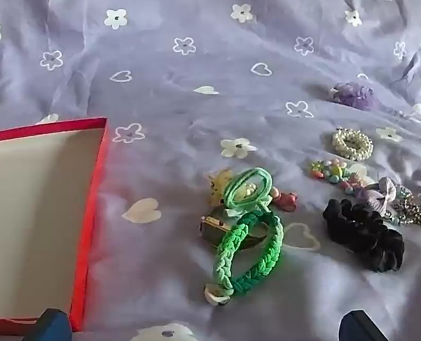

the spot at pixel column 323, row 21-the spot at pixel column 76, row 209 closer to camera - the spot at pixel column 76, row 209
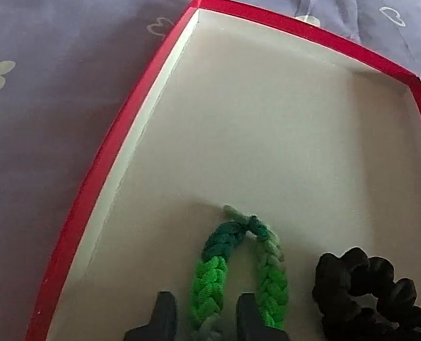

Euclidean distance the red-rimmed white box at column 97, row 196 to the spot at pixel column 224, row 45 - 17 cm
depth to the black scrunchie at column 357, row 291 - 13 cm
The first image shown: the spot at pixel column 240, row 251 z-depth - 25 cm
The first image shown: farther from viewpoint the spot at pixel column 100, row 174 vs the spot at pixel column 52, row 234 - the spot at pixel column 100, row 174
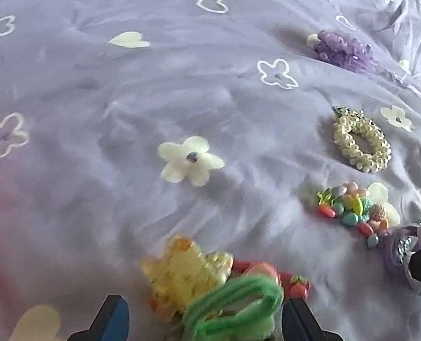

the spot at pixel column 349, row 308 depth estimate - 17 cm
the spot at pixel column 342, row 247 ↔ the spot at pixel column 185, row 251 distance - 11 cm
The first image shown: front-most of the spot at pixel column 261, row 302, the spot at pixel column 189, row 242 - the spot at pixel column 261, row 302
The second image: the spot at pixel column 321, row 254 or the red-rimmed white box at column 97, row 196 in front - the red-rimmed white box at column 97, row 196
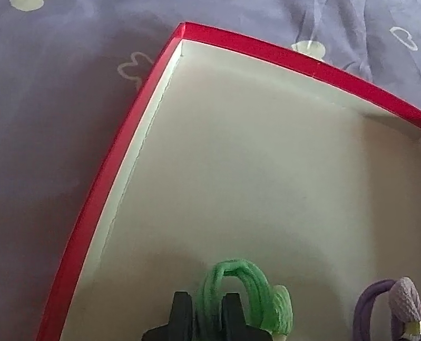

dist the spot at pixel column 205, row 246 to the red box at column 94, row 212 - 5 cm
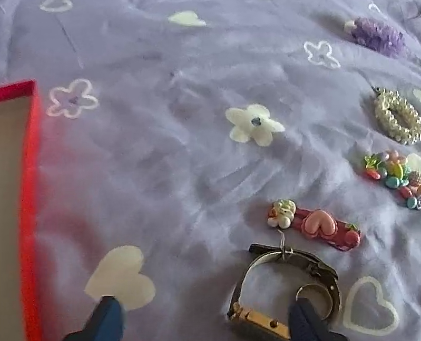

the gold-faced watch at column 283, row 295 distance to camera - 16 cm
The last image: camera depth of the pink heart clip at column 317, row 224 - 18 cm
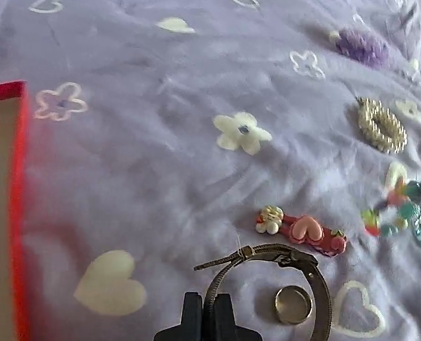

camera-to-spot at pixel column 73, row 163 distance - 20 cm
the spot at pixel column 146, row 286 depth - 16 cm
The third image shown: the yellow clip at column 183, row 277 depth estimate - 14 cm
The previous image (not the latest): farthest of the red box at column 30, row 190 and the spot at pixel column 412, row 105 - the spot at pixel column 412, row 105
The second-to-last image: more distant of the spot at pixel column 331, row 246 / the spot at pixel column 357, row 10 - the spot at pixel column 357, row 10
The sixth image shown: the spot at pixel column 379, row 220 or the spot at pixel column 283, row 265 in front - the spot at pixel column 283, row 265
